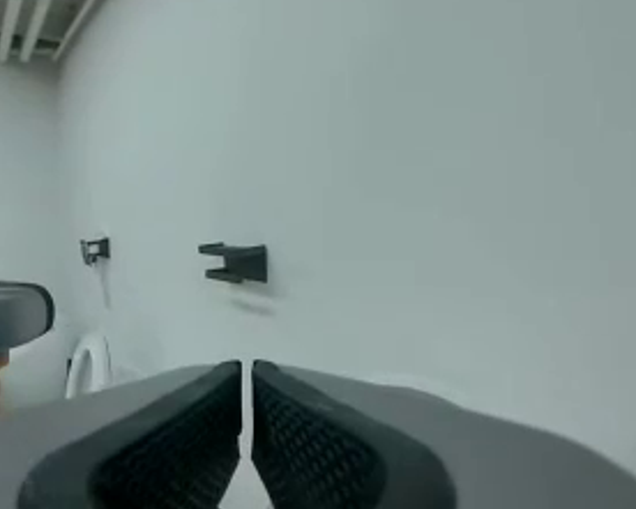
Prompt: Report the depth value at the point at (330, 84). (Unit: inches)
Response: 26.4 inches or so.

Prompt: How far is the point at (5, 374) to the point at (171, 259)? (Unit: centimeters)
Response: approx 136.3 centimeters

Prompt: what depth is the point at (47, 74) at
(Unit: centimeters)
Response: I'd say 185.5 centimeters.

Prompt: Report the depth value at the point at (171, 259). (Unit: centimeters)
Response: Depth: 112.1 centimeters.

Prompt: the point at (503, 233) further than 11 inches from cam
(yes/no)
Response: yes

